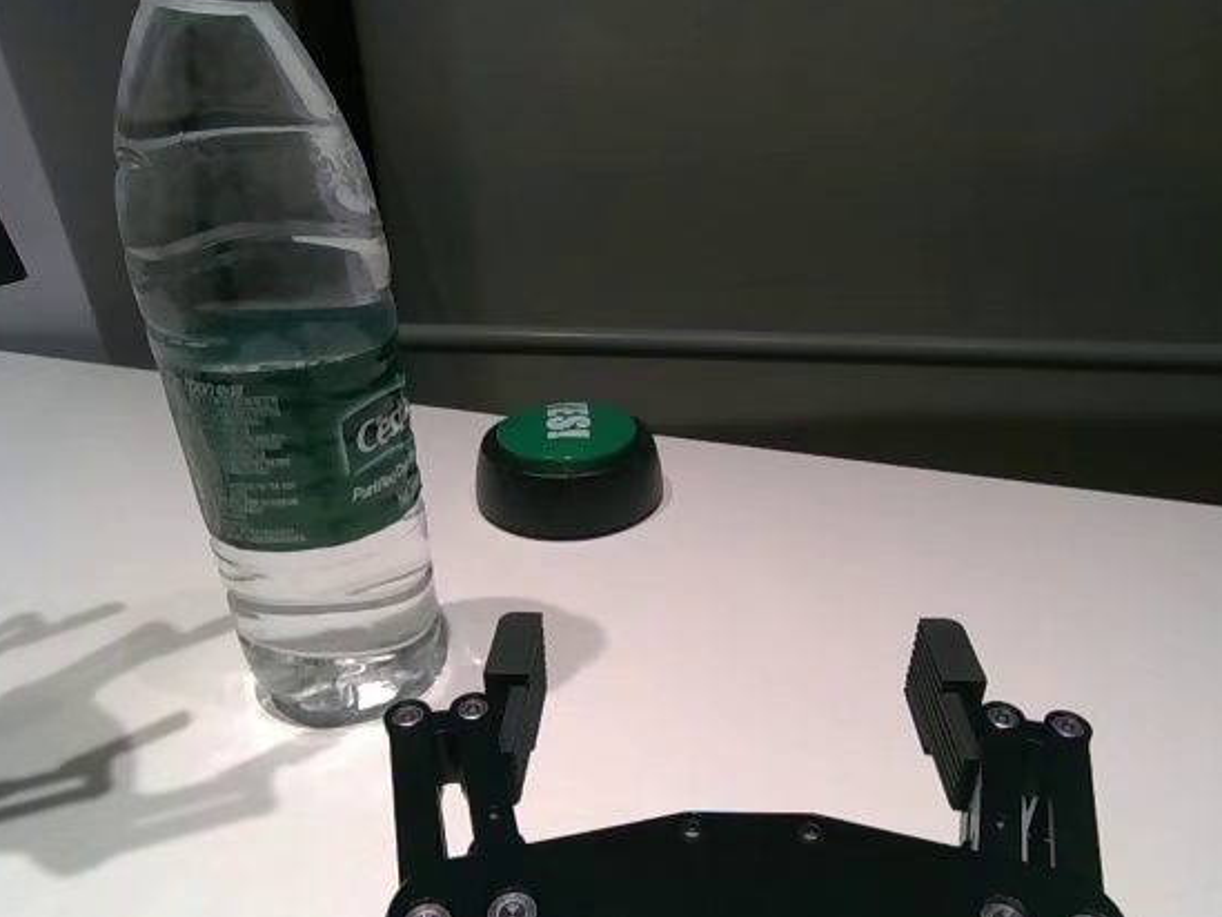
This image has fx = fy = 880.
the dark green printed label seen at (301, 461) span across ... 2.3 in
